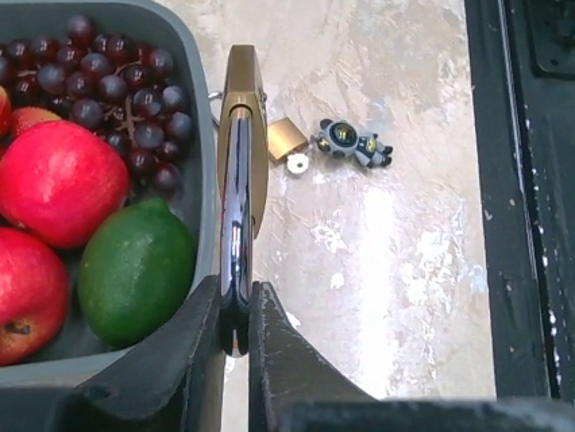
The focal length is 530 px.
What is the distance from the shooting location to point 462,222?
392mm

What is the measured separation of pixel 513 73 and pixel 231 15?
244 millimetres

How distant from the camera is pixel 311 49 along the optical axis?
0.435m

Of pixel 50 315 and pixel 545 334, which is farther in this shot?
pixel 545 334

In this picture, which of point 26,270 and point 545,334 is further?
point 545,334

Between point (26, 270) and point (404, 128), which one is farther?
point (404, 128)

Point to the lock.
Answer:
(242, 147)

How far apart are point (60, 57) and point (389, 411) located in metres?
0.376

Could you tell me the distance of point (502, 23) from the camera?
46.8 centimetres

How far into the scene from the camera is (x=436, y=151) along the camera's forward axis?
0.411 meters

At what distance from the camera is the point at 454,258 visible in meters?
0.381

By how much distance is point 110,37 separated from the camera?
14.31 inches

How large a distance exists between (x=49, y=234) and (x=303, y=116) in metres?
0.206

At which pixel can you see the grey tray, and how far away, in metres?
[4, 10], 0.352 metres

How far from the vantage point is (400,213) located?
1.279 ft

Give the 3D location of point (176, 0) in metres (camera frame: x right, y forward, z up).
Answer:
(-0.095, 0.440, 0.184)

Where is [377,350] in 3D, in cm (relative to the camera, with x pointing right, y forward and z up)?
(5.9, 35.3, -8.9)

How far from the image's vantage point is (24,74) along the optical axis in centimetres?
37.0

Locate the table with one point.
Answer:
(367,39)

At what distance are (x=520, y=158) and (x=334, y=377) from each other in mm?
387
